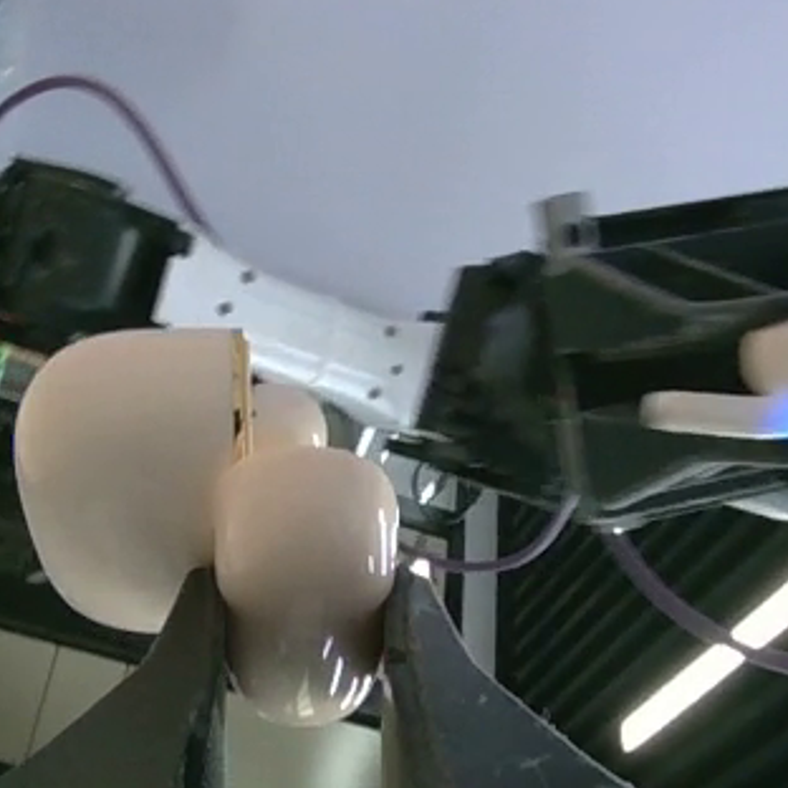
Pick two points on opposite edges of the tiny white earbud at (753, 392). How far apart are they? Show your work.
True size ≈ 1.6 cm
Endpoints: (743, 340), (762, 437)
Size in the image = √((762 − 743)² + (437 − 340)²) = 99 px
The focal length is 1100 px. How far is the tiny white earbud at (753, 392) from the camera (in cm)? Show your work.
Depth = focal length × true size / size in the image = 1100 × 1.6 / 99 = 17.8 cm
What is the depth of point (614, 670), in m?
4.087
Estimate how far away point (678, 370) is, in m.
0.201
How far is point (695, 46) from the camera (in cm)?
74.1
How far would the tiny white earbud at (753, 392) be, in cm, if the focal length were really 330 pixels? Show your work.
Depth = focal length × true size / size in the image = 330 × 1.6 / 99 = 5.3 cm
